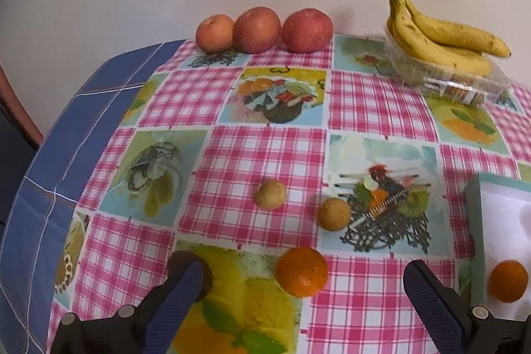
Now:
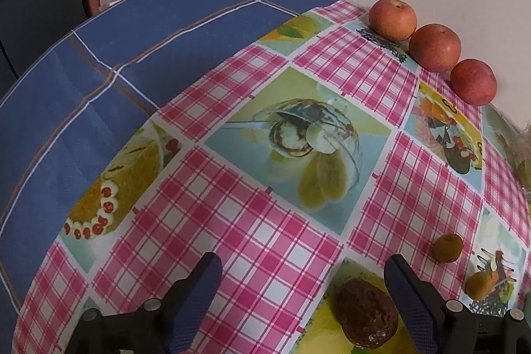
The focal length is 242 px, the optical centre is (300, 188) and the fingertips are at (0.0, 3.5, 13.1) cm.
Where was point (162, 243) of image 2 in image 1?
[92, 273]
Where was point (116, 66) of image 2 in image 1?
[53, 188]
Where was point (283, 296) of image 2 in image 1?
[148, 280]
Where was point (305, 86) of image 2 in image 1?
[146, 138]
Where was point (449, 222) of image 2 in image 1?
[280, 171]
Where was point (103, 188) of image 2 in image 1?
[65, 259]
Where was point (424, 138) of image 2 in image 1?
[240, 117]
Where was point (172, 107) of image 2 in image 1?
[82, 197]
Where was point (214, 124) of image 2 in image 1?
[102, 196]
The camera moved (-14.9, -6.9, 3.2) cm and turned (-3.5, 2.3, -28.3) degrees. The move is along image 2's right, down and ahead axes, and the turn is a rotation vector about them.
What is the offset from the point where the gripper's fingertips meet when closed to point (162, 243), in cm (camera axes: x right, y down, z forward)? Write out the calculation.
Same point in image 1: (92, 273)
Lens distortion: too large to triangulate
Depth ≈ 12.7 cm
Right of the camera ≈ -8.4 cm
Down from the camera ≈ 3.3 cm
Offset = (right, down, depth) - fingertips = (-8.4, 3.3, 12.7) - (0.0, 3.5, 13.1) = (-8.4, -0.2, -0.4) cm
Between the fingers? no
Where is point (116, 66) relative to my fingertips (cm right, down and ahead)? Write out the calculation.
Same point in image 1: (53, 188)
Lens distortion: too large to triangulate
Depth ≈ 16.6 cm
Right of the camera ≈ -18.4 cm
Down from the camera ≈ -12.3 cm
Offset = (right, down, depth) - fingertips = (-18.4, -12.3, 16.6) - (0.0, 3.5, 13.1) = (-18.4, -15.8, 3.5) cm
Between the fingers? no
